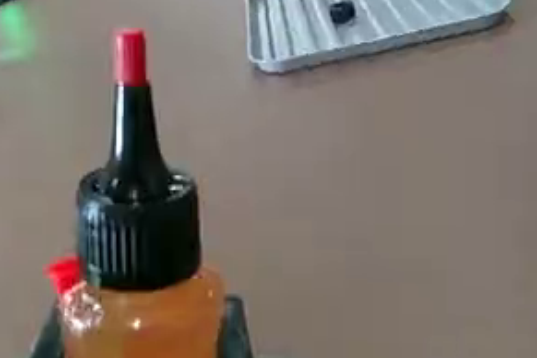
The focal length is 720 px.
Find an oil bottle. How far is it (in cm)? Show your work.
Location: (143, 310)
Edges: (80, 272), (213, 272)
Apparent span = 213 - 80 = 133 px
Actual span ≈ 2.3 cm
Distance from the camera = focal length · actual span / apparent span = 720 · 2.3 / 133 = 12.5 cm
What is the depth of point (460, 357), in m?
0.246
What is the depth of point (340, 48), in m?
0.526
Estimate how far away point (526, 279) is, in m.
0.273
